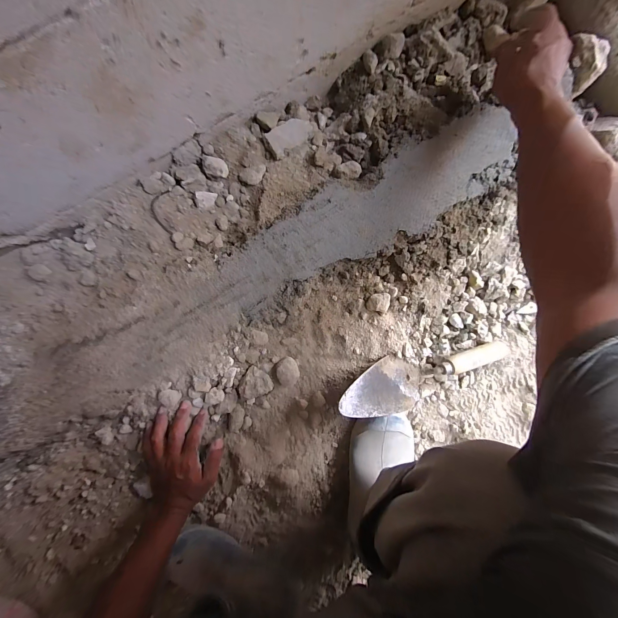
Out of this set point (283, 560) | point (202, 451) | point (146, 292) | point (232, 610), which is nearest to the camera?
point (232, 610)

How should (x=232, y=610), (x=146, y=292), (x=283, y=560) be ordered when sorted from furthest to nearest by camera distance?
(x=283, y=560) → (x=146, y=292) → (x=232, y=610)

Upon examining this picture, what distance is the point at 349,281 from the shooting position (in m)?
0.465

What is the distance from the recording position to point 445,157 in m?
0.442

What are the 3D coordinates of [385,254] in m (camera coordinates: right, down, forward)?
(0.119, -0.086, 0.450)

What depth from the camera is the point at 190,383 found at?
0.434 meters

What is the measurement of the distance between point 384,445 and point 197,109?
54.2 centimetres

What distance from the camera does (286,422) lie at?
1.627 feet

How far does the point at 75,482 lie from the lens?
0.446 m

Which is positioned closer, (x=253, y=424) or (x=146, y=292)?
(x=146, y=292)

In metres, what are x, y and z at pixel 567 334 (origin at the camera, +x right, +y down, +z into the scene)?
(0.178, 0.017, 0.198)

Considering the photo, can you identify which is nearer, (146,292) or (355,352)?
(146,292)

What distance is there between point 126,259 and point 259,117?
10.93 inches

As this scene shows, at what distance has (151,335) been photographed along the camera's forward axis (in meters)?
0.411

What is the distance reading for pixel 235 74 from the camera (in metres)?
0.312

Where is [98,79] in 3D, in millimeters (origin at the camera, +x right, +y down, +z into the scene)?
(-169, -184, 231)

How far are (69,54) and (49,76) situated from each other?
0.071 ft

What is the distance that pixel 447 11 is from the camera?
0.445 m

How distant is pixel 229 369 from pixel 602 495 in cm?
40.6

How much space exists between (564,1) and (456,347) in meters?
0.585

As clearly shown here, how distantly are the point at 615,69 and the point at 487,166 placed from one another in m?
0.265

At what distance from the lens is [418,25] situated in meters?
0.433

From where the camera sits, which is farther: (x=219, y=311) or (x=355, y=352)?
(x=355, y=352)
